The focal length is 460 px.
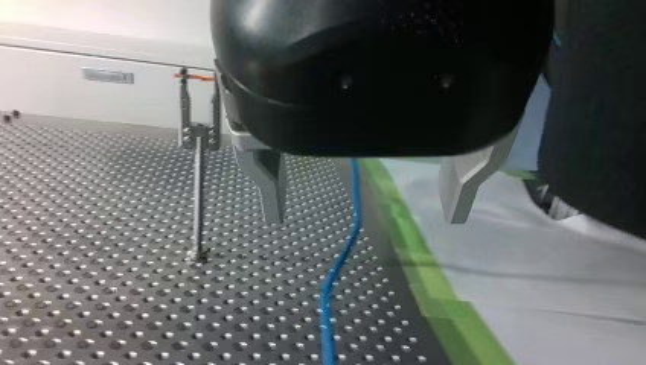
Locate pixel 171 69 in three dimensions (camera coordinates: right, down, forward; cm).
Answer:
(-39.0, -31.8, 115.4)

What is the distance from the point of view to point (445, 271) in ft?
1.532

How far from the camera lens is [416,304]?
1.316 feet

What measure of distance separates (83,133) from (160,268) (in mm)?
390

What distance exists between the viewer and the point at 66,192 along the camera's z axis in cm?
50.3

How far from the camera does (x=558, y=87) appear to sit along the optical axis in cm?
79.5

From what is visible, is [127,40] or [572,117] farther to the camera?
[127,40]

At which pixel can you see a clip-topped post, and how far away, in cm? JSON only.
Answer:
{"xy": [198, 189], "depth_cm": 39.8}

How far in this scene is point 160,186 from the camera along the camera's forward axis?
0.556 metres

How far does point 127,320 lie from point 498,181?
0.632 m

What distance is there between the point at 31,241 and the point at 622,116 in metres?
0.712

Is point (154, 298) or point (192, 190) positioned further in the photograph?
point (192, 190)

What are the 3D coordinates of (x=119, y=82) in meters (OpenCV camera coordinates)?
(-0.516, -0.282, 1.149)

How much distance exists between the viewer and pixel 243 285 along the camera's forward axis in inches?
15.44

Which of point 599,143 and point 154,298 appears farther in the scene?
point 599,143

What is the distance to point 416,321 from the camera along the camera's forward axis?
0.379 metres

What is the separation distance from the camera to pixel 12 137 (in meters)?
0.625

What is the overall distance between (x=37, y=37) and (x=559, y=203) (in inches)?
48.13
